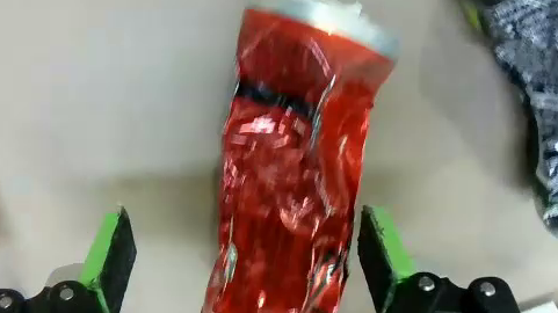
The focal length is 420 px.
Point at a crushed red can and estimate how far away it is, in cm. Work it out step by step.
Position in the image: (296, 177)
Edges: (220, 165), (359, 188)
Apparent span = √((359 - 220)² + (188 - 165)²) = 141 px
Real span ≈ 4.5 cm
Depth = focal length × real span / apparent span = 420 × 4.5 / 141 = 13.4 cm
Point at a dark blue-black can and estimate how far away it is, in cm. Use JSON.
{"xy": [548, 103], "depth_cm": 12.8}
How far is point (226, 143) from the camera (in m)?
0.13
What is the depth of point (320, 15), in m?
0.11
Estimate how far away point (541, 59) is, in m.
0.12
